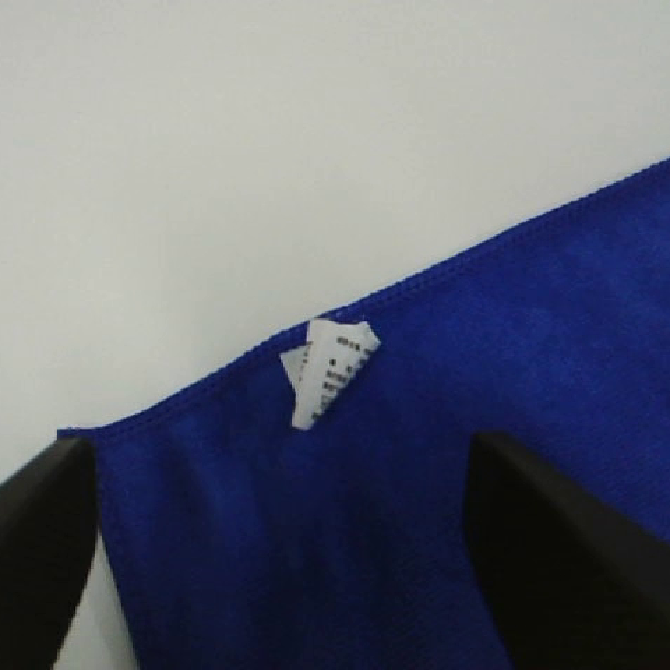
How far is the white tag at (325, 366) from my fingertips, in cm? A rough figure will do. 5 cm
